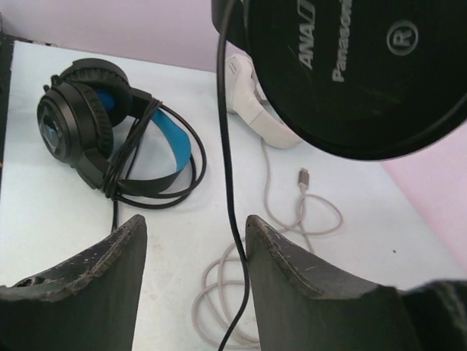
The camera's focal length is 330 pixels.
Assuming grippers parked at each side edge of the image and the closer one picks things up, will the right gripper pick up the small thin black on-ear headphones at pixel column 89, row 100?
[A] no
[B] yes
A
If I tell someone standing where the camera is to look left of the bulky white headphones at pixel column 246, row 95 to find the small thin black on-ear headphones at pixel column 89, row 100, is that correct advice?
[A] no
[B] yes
B
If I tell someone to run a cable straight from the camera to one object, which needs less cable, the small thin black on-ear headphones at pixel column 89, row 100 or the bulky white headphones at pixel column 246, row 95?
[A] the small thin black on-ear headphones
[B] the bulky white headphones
A
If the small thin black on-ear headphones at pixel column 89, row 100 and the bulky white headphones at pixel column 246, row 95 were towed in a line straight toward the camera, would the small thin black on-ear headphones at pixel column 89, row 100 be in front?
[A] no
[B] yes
B
